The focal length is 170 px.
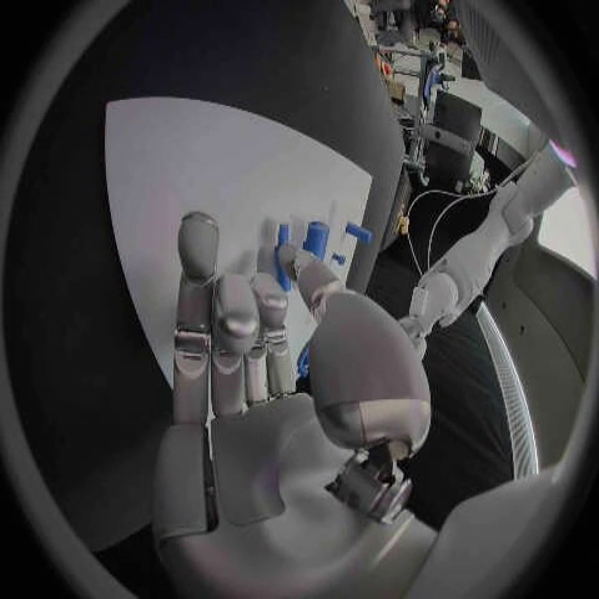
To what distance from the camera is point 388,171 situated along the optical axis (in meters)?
0.374

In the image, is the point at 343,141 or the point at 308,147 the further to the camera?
the point at 343,141

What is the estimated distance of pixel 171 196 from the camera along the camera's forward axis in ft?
0.248

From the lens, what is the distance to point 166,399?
0.398 ft

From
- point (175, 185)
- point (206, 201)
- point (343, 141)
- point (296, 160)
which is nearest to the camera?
point (175, 185)

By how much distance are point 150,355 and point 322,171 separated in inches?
8.63

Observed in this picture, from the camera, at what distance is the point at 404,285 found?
2.315 meters

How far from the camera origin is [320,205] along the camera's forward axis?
19.1 centimetres

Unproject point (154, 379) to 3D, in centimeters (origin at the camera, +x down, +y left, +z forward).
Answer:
(5.5, 11.9, 10.5)

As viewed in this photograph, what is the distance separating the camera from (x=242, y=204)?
0.384ft

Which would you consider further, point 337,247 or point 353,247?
point 353,247

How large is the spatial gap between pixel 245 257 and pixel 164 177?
8.3cm

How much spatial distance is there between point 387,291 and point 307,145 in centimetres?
237.2

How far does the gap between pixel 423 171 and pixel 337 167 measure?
3.559 feet

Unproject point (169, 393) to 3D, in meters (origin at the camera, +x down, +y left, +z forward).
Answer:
(0.072, 0.119, 0.122)

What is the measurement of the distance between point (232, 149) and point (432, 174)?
51.36 inches

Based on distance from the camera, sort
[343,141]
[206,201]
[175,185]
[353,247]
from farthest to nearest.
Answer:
[353,247] > [343,141] > [206,201] > [175,185]

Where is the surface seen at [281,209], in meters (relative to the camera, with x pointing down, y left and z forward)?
(-0.067, 0.013, 0.149)

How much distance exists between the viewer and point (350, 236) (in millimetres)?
301

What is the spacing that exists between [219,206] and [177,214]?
2.9 centimetres

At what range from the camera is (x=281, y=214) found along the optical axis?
151mm

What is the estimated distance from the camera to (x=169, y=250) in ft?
0.285

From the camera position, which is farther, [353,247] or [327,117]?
[353,247]
